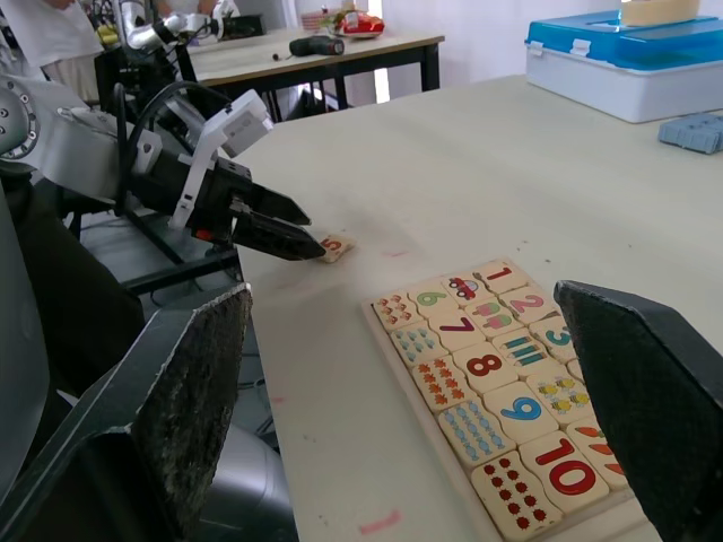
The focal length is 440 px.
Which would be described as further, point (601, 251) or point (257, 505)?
point (257, 505)

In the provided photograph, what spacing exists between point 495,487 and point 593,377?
14.8 centimetres

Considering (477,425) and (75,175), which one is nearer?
(477,425)

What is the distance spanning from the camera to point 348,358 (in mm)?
298

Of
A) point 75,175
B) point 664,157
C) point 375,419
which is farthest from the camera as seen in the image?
point 664,157

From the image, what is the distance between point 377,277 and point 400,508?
19.2 cm

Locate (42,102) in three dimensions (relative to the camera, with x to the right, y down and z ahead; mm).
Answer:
(-218, -115, 298)

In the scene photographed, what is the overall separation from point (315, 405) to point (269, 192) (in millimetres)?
201

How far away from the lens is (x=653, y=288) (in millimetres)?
310

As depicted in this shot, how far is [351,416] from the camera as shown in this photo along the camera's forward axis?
0.26 meters

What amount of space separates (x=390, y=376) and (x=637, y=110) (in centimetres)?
51.2

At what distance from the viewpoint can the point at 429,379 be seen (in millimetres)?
269

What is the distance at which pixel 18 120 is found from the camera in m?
0.29

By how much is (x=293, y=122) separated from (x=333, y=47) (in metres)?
0.70

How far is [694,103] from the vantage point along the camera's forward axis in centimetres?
55.8

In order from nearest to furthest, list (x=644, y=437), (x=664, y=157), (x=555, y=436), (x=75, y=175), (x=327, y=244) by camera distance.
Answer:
(x=644, y=437), (x=555, y=436), (x=75, y=175), (x=327, y=244), (x=664, y=157)

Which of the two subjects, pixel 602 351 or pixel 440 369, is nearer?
pixel 602 351

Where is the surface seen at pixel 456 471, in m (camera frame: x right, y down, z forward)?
(0.048, 0.101, 0.221)

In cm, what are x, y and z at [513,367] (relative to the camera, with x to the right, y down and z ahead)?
(9.1, 5.9, 26.5)

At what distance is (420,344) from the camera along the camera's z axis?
292 mm

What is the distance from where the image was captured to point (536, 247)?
370 mm

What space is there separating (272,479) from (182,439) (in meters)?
0.45

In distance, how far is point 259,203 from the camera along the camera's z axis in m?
0.39
